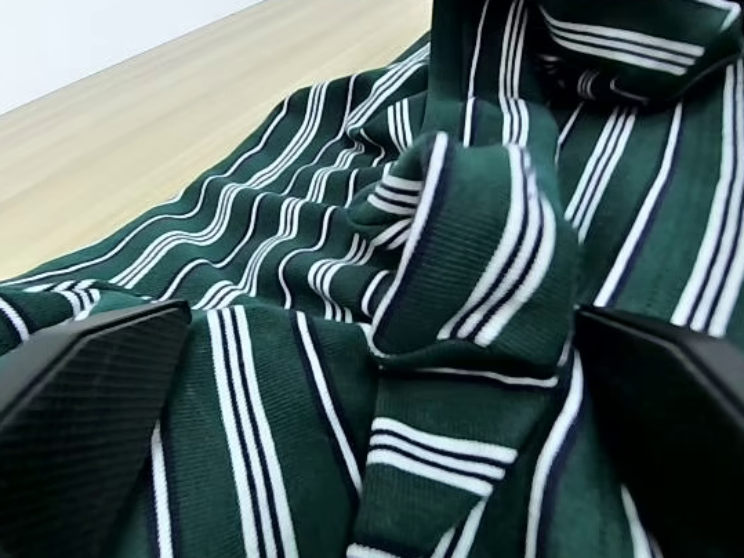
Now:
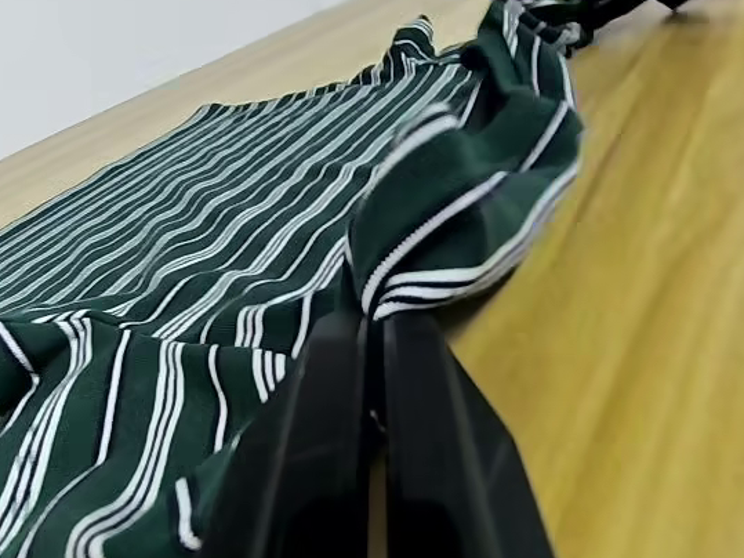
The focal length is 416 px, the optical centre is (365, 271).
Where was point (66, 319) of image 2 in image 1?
moved
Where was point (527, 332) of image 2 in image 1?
hidden
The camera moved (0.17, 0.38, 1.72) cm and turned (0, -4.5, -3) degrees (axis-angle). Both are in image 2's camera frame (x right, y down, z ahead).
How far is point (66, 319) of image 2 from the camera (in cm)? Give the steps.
Same point in image 1: it moved, so can't triangulate
Depth by eye ≈ 14.6 cm
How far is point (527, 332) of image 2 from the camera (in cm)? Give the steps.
Same point in image 1: hidden, so can't triangulate
Depth by eye ≈ 11.3 cm
